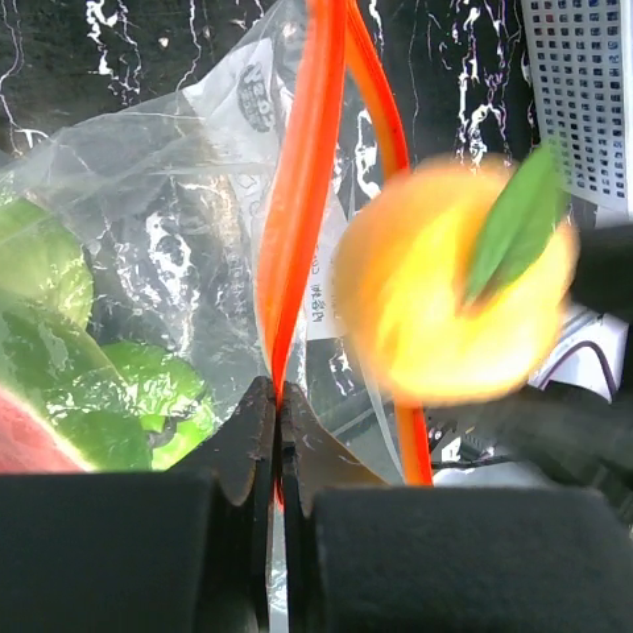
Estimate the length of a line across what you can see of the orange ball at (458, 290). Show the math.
Actual size ≈ 7.1 cm
Opposite edges: (364, 210), (541, 362)
Apparent size = √((541 - 364)² + (362 - 210)²) = 233 px
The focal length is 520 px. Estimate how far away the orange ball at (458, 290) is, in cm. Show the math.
Depth = focal length × actual size / apparent size = 520 × 7.1 / 233 = 15.8 cm
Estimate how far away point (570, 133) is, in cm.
46.7
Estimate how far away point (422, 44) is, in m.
0.39
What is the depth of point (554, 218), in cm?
13.6
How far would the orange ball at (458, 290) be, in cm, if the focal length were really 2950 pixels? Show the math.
Depth = focal length × actual size / apparent size = 2950 × 7.1 / 233 = 89.9 cm
